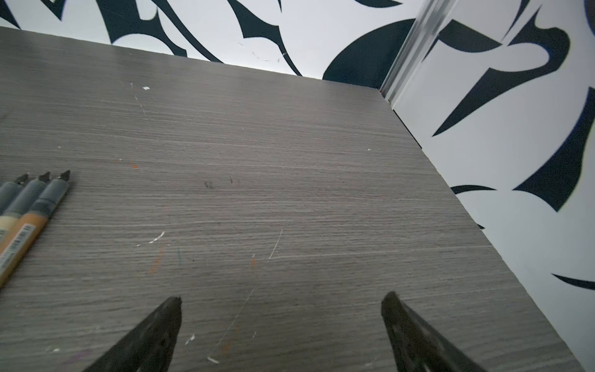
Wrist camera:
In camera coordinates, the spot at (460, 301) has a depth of 7.1 inches.
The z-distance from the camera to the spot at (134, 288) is 5.5 inches.
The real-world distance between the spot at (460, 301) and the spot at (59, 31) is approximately 25.3 inches.
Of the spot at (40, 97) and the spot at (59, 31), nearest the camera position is the spot at (40, 97).
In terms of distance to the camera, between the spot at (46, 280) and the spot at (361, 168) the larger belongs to the spot at (361, 168).
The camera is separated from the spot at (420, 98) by 16.1 inches.
